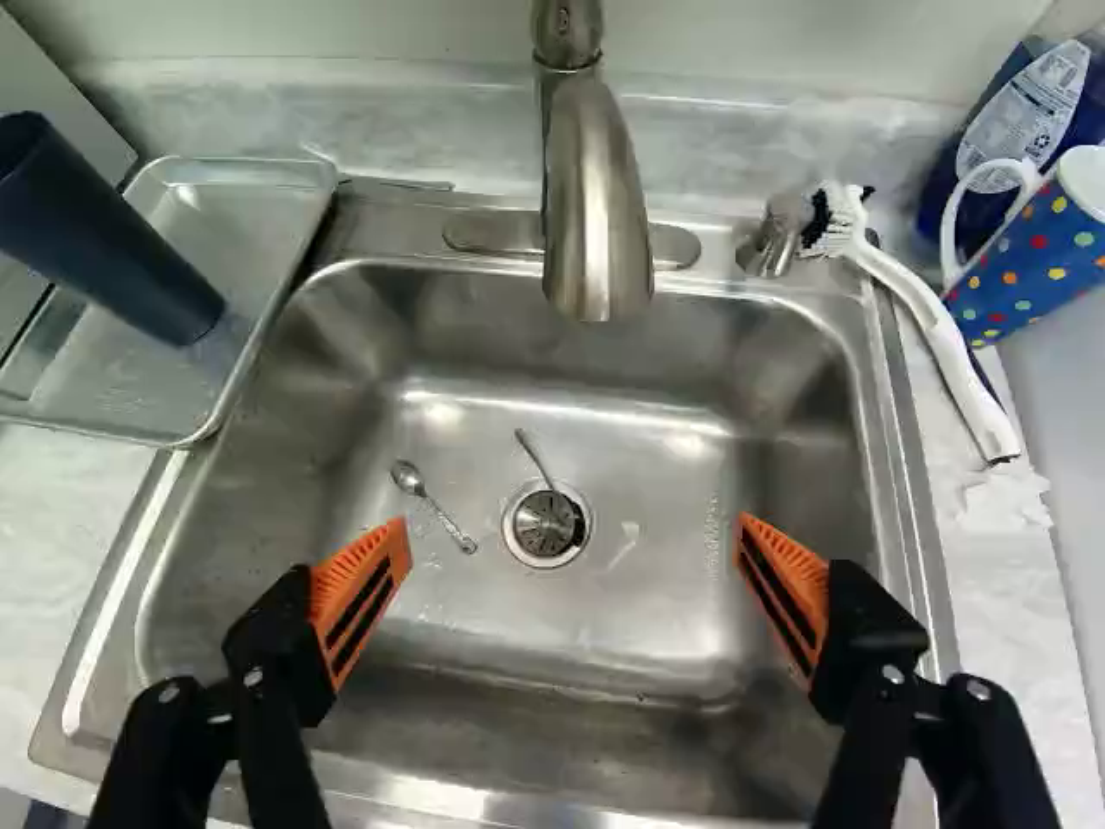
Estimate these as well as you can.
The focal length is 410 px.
1. A gripper sweeps horizontally across the image from the right edge to the left edge. Which does it pass first, the faucet at pixel (596,277) or the soap bottle at pixel (1022,111)?
the soap bottle
2. Of the white brush at pixel (841,240) and the faucet at pixel (596,277), is the white brush at pixel (841,240) the one that isn't nearer the camera?
yes
3. Placing cropped thumbnails of the faucet at pixel (596,277) and the white brush at pixel (841,240) side by side in their original left-to-right order, which would be at the right end, the faucet at pixel (596,277) or the white brush at pixel (841,240)?
the white brush
4. Asked to hand over the right-hand one of the two as seen in the picture, which would you give, the spoon at pixel (404,474) or the white brush at pixel (841,240)?
the white brush
5. Suppose the soap bottle at pixel (1022,111) slid a tiny bit right within the picture. Would its on-screen distance from the drain at pixel (546,525) grow?
yes
6. Would the tray at pixel (239,216) be left of centre in a horizontally flipped copy of this image?
no
